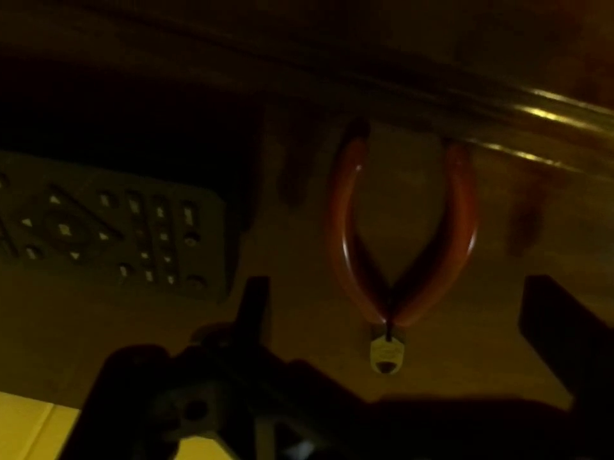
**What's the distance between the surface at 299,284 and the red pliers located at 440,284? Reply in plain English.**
The surface at 299,284 and the red pliers located at 440,284 are 5.9 centimeters apart.

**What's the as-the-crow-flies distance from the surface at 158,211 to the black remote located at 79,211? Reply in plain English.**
The 3D distance between the surface at 158,211 and the black remote located at 79,211 comes to 2.5 centimeters.

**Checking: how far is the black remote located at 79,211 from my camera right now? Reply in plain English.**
In camera coordinates, the black remote located at 79,211 has a depth of 14.1 centimeters.

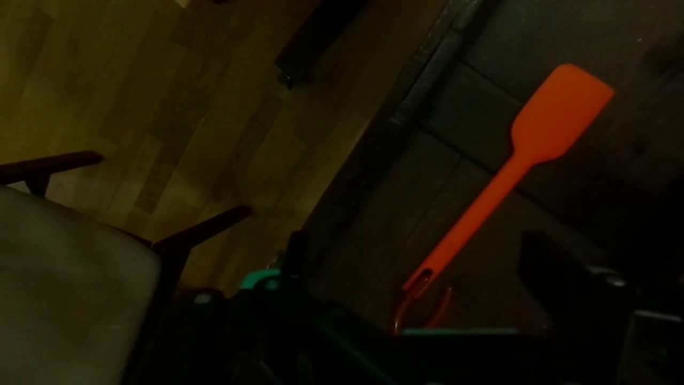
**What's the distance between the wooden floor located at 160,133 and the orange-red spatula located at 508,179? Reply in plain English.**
The wooden floor located at 160,133 and the orange-red spatula located at 508,179 are 108.7 centimeters apart.

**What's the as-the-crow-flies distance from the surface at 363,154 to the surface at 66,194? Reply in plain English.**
The 3D distance between the surface at 363,154 and the surface at 66,194 comes to 125.6 centimeters.

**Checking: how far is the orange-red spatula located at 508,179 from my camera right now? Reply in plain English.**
In camera coordinates, the orange-red spatula located at 508,179 has a depth of 37.4 centimeters.

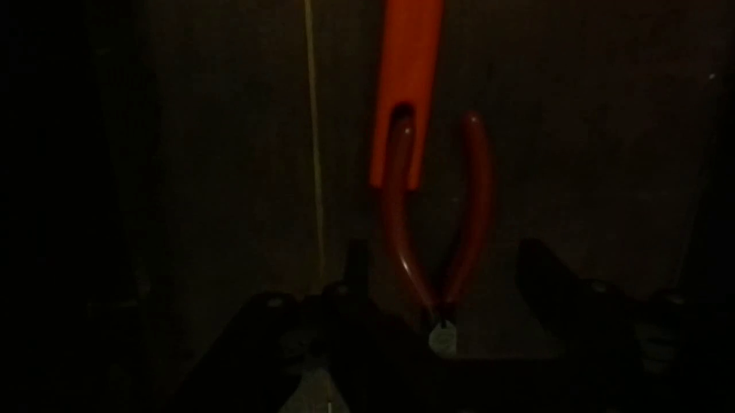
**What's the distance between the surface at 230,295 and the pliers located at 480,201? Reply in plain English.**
The surface at 230,295 and the pliers located at 480,201 are 11.2 centimeters apart.

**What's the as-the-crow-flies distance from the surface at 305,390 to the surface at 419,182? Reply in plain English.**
The 3D distance between the surface at 305,390 and the surface at 419,182 comes to 11.5 centimeters.

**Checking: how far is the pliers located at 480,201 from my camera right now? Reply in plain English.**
In camera coordinates, the pliers located at 480,201 has a depth of 17.4 centimeters.

